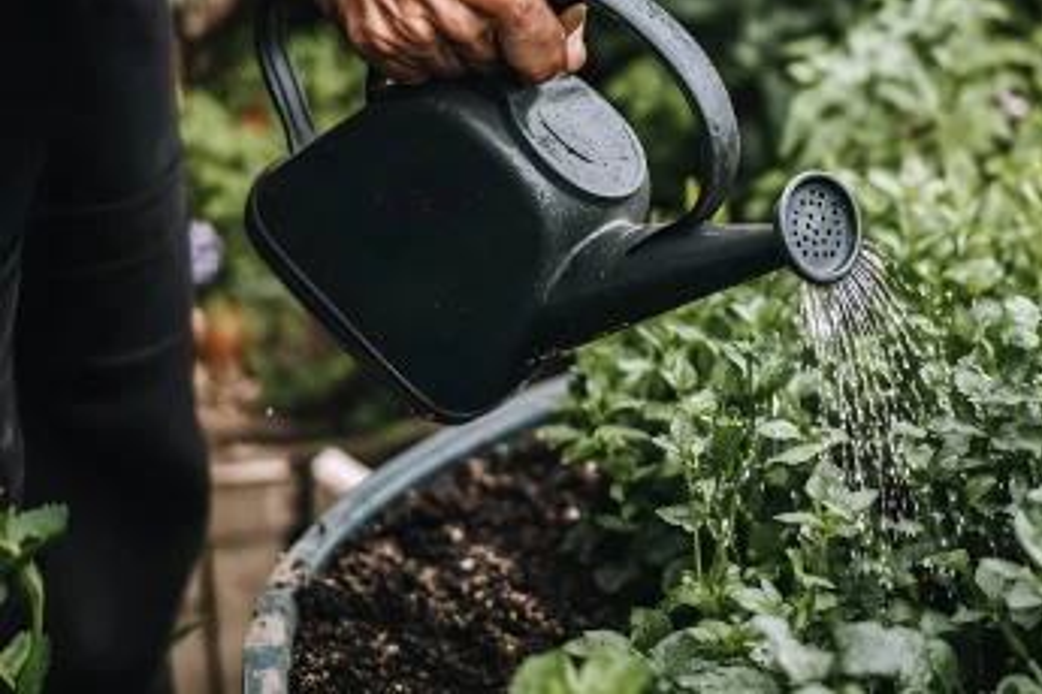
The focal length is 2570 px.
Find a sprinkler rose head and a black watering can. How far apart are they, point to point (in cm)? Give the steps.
Sprinkler rose head: pixel (820, 227), depth ~ 146.6 cm
Black watering can: pixel (511, 212), depth ~ 152.3 cm
Gap across the image ~ 18.1 cm
Depth gap = 152.3 - 146.6 = 5.7 cm
Straight-line distance = sqrt(gap across the image**2 + depth gap**2) = sqrt(18.1**2 + 5.7**2) = 19.0 cm
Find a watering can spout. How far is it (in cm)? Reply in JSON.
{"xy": [702, 264], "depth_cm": 148.6}
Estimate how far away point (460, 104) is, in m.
1.529
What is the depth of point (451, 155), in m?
1.533
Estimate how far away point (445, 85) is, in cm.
154.3
